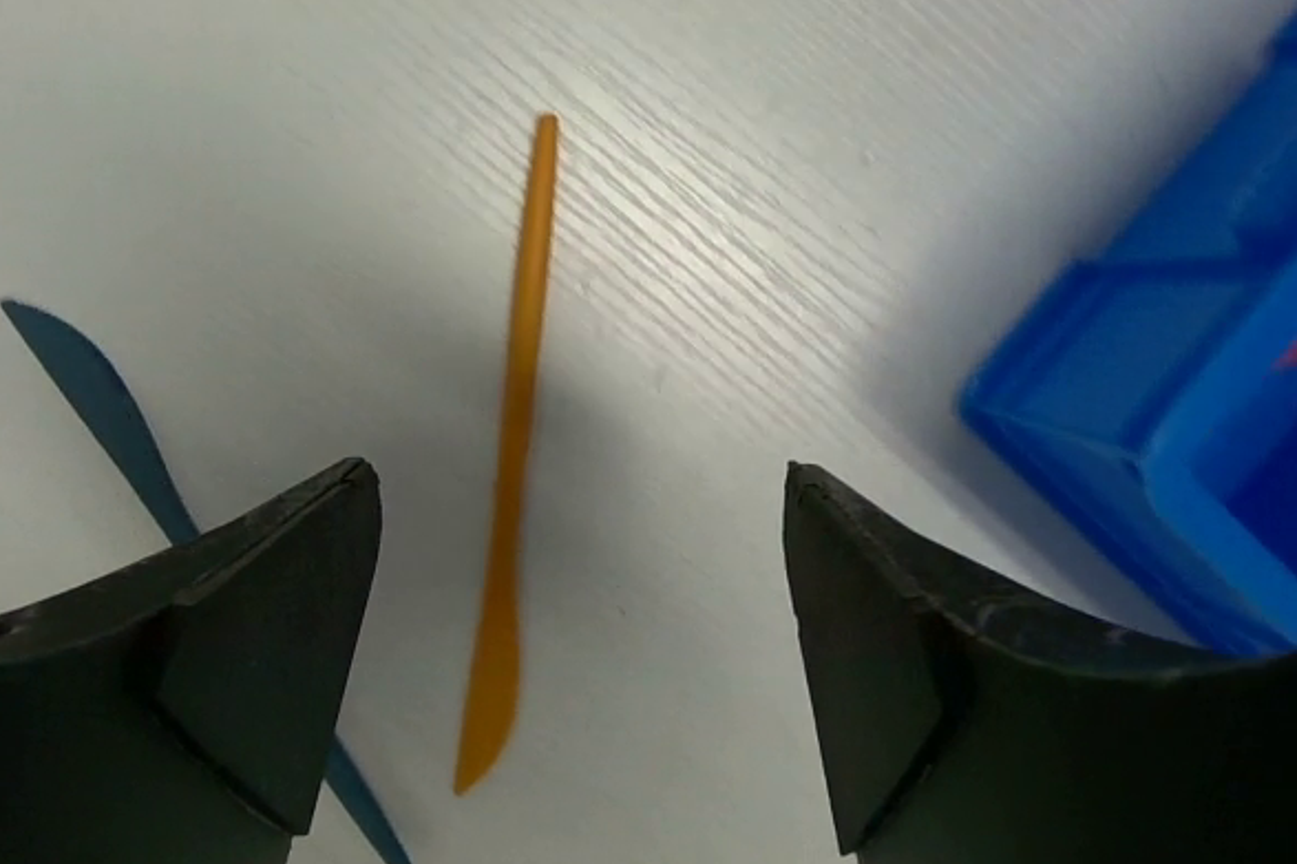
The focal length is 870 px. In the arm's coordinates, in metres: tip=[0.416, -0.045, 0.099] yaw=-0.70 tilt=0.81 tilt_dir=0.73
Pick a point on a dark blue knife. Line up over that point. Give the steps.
Dark blue knife: at (113, 432)
Spot straight below the gripper: (544, 419)
Gap right in the picture ≈ -0.111 m
Gap up in the picture ≈ -0.002 m
Picture right, in the arm's axes = (cos(yaw), sin(yaw)) = (cos(-0.70), sin(-0.70)) = (0.765, -0.644)
Picture up, in the arm's axes = (-sin(yaw), cos(yaw)) = (0.644, 0.765)
Move = gap right · picture right + gap up · picture up = -0.111 · (0.765, -0.644) + (-0.002) · (0.644, 0.765) = (-0.086, 0.070) m
New position = tip + move = (0.416, -0.045) + (-0.086, 0.070) = (0.330, 0.025) m
Length of the move = √((-0.086)² + 0.070²) = 0.111 m
Lined up to begin with (within 0.02 m)? 0.111 ≥ 0.02, so no
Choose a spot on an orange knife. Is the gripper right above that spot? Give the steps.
Orange knife: at (511, 487)
Spot straight below the gripper: (544, 419)
Gap right in the picture ≈ -0.009 m
Gap up in the picture ≈ -0.018 m
Picture right, in the arm's axes = (cos(yaw), sin(yaw)) = (cos(-0.70), sin(-0.70)) = (0.765, -0.644)
Picture up, in the arm's axes = (-sin(yaw), cos(yaw)) = (0.644, 0.765)
Move = gap right · picture right + gap up · picture up = -0.009 · (0.765, -0.644) + (-0.018) · (0.644, 0.765) = (-0.018, -0.008) m
New position = tip + move = (0.416, -0.045) + (-0.018, -0.008) = (0.398, -0.053) m
Length of the move = √((-0.018)² + (-0.008)²) = 0.01970 m
Lined up (within 0.02 m)? 0.01970 < 0.02, so yes
